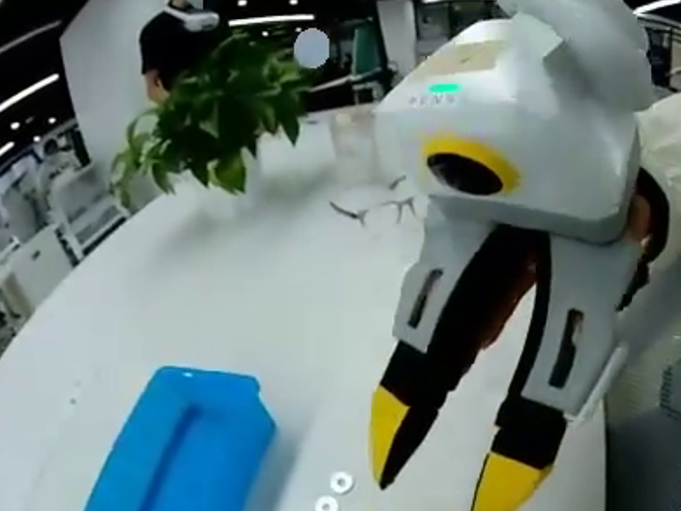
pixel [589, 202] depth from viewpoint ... 8 centimeters
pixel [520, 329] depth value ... 30 centimeters
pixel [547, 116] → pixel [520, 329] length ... 27 centimeters
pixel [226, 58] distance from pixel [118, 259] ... 48 centimeters
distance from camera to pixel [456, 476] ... 20 centimeters
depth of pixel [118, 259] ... 75 centimeters
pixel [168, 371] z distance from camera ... 30 centimeters
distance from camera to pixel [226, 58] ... 57 centimeters
